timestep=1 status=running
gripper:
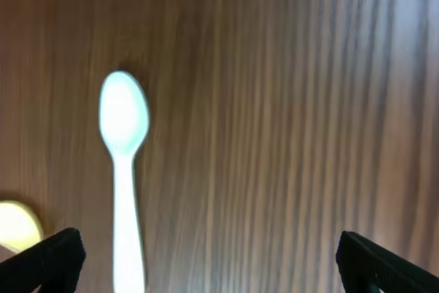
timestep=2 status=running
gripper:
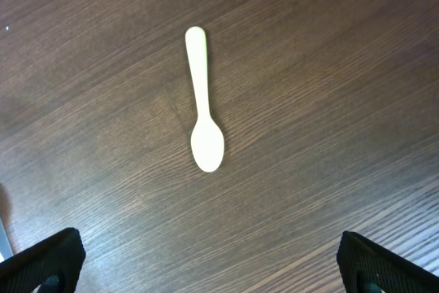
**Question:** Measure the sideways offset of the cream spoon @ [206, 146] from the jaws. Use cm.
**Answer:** left 0.4

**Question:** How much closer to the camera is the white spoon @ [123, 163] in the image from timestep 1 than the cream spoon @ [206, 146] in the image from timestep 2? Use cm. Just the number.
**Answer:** 8.4

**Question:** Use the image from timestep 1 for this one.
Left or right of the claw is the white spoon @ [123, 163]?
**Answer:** left

